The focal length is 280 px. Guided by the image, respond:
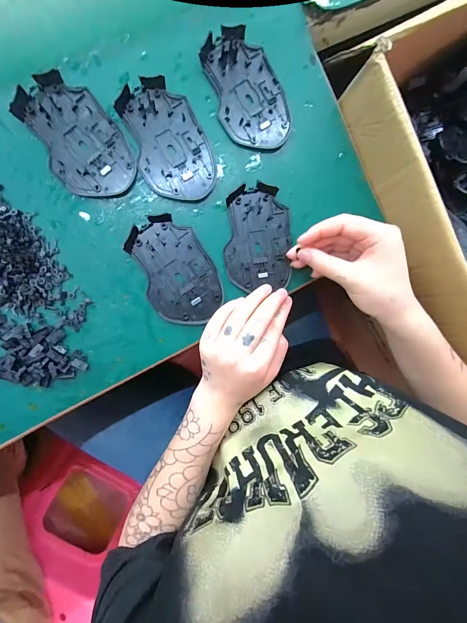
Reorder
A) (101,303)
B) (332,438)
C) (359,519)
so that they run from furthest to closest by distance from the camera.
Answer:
(101,303) > (332,438) > (359,519)

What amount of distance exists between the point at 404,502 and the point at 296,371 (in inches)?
6.64

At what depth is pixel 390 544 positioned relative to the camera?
172mm

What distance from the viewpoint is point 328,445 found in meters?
0.252

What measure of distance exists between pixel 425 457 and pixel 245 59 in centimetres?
39.6

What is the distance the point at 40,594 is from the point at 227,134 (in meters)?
0.816

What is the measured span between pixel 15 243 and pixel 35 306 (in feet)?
0.199

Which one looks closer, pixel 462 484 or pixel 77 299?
pixel 462 484

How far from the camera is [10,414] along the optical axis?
286 millimetres

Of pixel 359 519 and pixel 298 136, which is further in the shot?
pixel 298 136

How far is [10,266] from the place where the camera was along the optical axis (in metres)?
0.263

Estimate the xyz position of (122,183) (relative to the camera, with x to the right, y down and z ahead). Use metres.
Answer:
(-0.110, -0.127, 0.282)

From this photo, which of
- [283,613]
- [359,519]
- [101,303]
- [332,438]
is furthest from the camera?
[101,303]

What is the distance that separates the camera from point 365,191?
321 mm

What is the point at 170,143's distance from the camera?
285mm

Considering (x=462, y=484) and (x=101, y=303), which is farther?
(x=101, y=303)

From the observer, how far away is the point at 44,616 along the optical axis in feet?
1.712

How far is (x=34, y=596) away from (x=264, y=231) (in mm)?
736

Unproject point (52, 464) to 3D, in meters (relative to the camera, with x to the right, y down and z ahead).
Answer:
(-0.507, 0.429, 0.795)

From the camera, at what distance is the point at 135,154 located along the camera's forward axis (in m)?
0.280

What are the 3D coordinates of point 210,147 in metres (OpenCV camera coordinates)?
(-0.024, -0.168, 0.292)

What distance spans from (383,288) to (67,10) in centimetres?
39.7

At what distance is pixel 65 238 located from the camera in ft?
0.916
